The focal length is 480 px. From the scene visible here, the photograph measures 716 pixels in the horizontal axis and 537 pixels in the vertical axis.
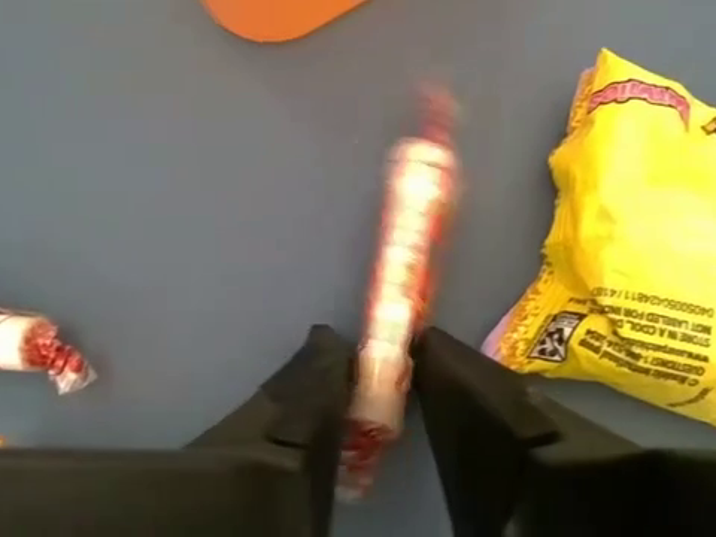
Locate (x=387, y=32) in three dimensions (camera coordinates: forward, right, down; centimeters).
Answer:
(12.5, 0.7, -6.1)

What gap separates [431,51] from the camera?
12.4cm

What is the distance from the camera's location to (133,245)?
112mm

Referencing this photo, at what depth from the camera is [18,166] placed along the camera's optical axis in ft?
0.382

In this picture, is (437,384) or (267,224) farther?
(267,224)

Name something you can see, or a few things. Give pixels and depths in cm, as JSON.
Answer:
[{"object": "yellow packet", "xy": [677, 284], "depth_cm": 9.1}]

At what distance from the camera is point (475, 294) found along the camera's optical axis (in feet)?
0.357

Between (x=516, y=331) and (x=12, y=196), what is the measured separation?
123 millimetres

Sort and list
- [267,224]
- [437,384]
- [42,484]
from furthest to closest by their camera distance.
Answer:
[267,224] → [437,384] → [42,484]

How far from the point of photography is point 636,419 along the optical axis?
0.103m

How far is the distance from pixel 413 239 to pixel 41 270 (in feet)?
0.285

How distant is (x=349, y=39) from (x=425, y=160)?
4.2 centimetres

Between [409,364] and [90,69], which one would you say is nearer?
[409,364]

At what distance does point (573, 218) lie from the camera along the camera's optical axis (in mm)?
102

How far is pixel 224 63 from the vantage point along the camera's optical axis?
12.4cm

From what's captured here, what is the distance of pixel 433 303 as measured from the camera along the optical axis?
0.108 meters

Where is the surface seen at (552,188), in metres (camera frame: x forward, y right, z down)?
(0.115, 0.045, -0.019)

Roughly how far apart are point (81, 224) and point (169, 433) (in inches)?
2.13
